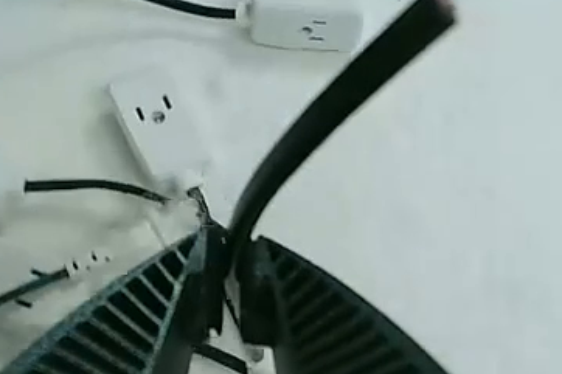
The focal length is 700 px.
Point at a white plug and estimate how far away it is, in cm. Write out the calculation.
Pixel: (156, 115)
Endpoints: (138, 74), (190, 188)
Apparent size = √((190 - 138)² + (188 - 74)²) = 125 px
Real size ≈ 5.2 cm
Depth = focal length × real size / apparent size = 700 × 5.2 / 125 = 29.1 cm
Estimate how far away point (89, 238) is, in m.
0.275
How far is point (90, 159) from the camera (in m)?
0.290
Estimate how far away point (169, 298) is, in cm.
11.5
